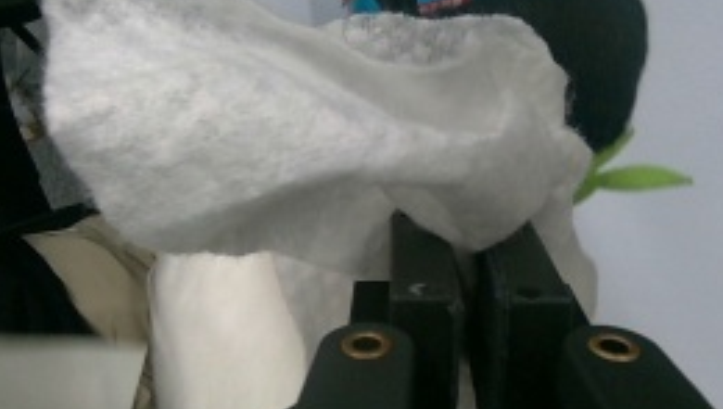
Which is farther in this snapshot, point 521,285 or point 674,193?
point 674,193

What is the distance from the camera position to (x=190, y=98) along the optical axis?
7.9 centimetres

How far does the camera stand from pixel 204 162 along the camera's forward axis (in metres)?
0.080

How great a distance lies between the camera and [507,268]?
83 millimetres

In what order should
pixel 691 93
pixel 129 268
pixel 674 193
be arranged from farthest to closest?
pixel 129 268
pixel 691 93
pixel 674 193

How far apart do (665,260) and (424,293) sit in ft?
1.014

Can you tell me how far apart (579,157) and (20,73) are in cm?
149.7

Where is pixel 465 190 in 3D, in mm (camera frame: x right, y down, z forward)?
(15, -2, 85)

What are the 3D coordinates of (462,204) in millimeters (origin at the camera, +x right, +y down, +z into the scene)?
(15, 0, 87)

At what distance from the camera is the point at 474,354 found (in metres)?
0.090

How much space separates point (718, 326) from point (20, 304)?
42.1 cm

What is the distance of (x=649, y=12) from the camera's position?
443 mm

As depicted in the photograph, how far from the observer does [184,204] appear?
0.082 m

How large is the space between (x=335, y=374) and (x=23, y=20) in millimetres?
483

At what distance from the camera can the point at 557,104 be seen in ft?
0.316

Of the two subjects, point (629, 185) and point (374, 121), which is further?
point (629, 185)

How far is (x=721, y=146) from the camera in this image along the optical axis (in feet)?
1.232

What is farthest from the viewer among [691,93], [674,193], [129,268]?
[129,268]

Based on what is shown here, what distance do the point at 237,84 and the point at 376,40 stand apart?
24 mm

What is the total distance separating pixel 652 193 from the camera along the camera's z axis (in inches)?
14.18

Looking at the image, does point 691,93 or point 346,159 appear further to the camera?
point 691,93

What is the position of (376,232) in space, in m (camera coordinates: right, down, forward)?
(0.003, 0.004, 0.098)
